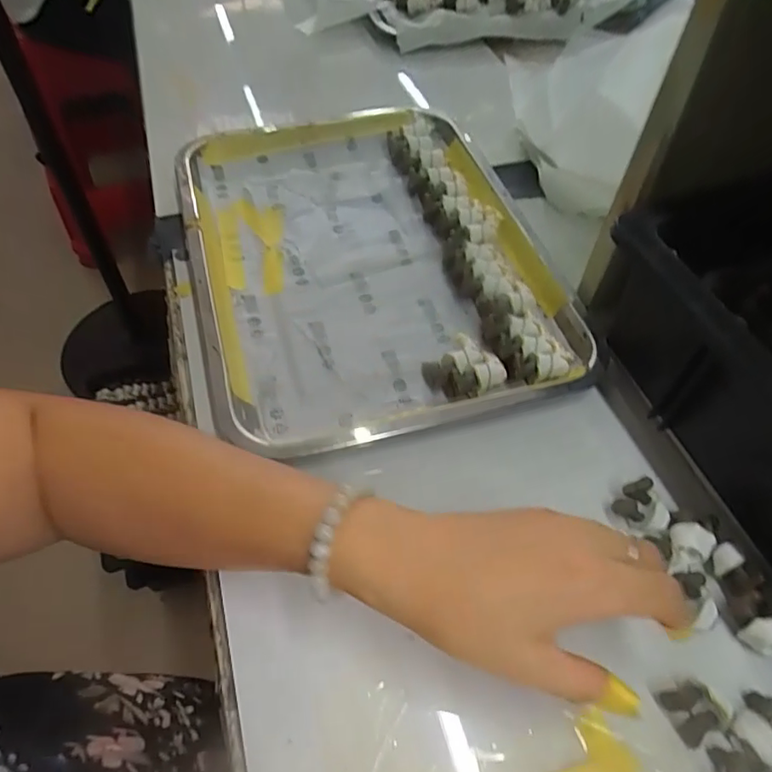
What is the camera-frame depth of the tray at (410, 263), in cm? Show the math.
Edge pixels: (207, 389), (587, 326)
Physical span parallel to the image plane ≈ 30.1 cm
Span in pixels = √((587 - 207)² + (389 - 326)²) = 385 px
Focal length ≈ 560 px
Distance = focal length × physical span / span in pixels = 560 × 30.1 / 385 = 43.8 cm
